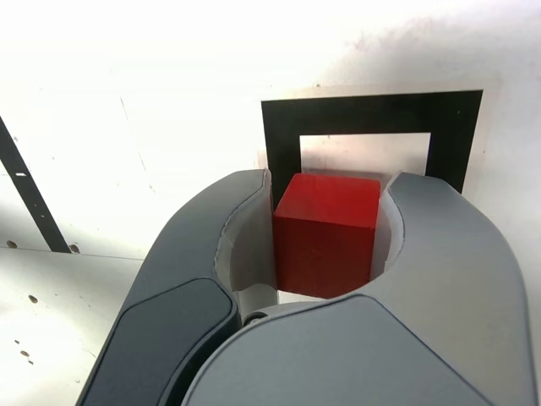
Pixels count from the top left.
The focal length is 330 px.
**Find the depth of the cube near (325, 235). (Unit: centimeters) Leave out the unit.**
12.2

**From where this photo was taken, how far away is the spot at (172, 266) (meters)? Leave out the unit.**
0.080

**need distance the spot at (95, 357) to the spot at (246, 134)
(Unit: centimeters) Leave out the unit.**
30.4

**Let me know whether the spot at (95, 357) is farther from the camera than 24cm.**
yes

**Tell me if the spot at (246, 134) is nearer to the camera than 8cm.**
no

